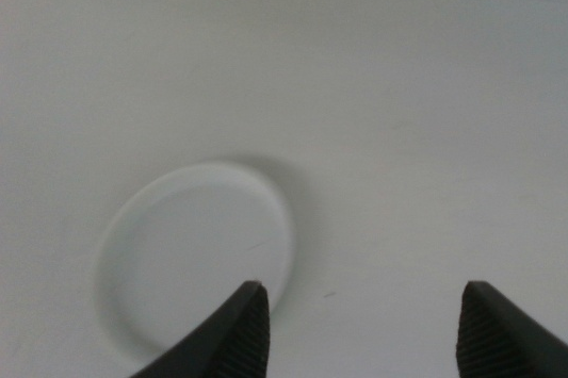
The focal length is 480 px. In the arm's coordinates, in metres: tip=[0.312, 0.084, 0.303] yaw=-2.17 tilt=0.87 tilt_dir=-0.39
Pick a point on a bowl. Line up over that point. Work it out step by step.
Bowl: at (195, 256)
Going straight down, the gripper lands: below the picture
Error right in the picture ~ -0.216 m
Error up in the picture ~ 0.128 m
Picture right, in the arm's axes = (cos(yaw), sin(yaw)) = (cos(-2.17), sin(-2.17)) = (-0.564, -0.826)
Picture up, in the arm's axes = (-sin(yaw), cos(yaw)) = (0.826, -0.564)
Move = error right * picture right + error up * picture up = -0.216 * (-0.564, -0.826) + 0.128 * (0.826, -0.564) = (0.228, 0.106) m
Goal = tip + move = (0.312, 0.084) + (0.228, 0.106) = (0.540, 0.190) m
Length of the move = sqrt(0.228**2 + 0.106**2) = 0.251 m
Lined up before the move (within 0.02 m)? 0.251 >= 0.02, so no
